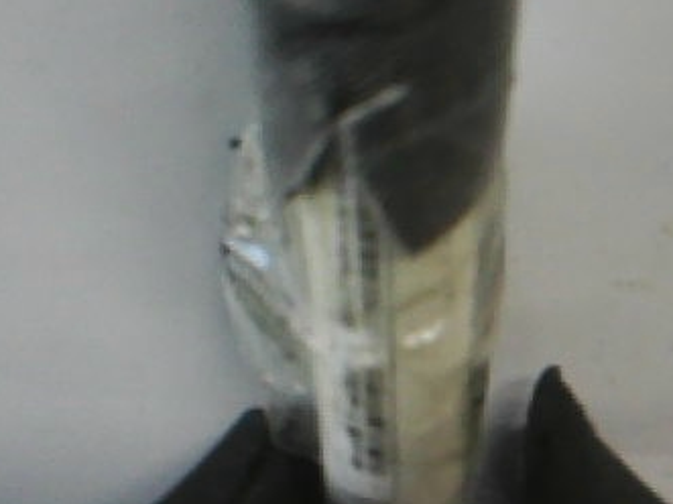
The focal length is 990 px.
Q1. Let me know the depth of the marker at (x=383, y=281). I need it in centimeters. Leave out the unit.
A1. 9.2

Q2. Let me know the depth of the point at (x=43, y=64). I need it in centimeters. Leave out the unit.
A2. 10.0

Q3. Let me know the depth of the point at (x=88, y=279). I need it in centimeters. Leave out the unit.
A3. 11.0

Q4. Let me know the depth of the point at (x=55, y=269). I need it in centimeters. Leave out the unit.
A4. 10.9

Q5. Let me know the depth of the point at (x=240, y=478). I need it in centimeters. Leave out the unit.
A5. 9.9

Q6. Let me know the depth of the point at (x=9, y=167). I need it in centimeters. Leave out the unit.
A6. 10.5

